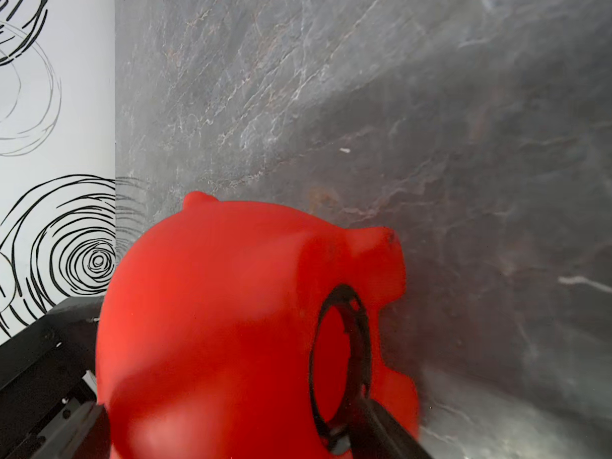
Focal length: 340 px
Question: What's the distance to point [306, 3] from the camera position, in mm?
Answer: 175 mm or so.

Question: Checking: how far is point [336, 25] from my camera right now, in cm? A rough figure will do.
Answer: That's 16 cm.

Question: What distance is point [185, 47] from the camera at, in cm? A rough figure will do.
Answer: Estimated at 29 cm.

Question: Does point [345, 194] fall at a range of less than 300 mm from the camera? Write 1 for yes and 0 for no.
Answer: 1

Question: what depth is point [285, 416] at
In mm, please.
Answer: It's 86 mm away.

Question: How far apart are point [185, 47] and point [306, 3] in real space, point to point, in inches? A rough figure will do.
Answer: 7 in or so.

